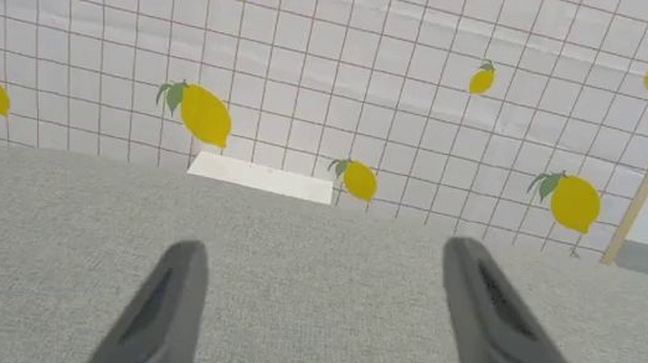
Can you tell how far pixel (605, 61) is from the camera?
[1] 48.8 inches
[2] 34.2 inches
2
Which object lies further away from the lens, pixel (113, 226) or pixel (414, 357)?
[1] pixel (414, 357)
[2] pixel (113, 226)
2
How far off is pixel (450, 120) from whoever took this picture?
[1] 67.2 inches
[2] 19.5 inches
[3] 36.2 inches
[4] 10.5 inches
3
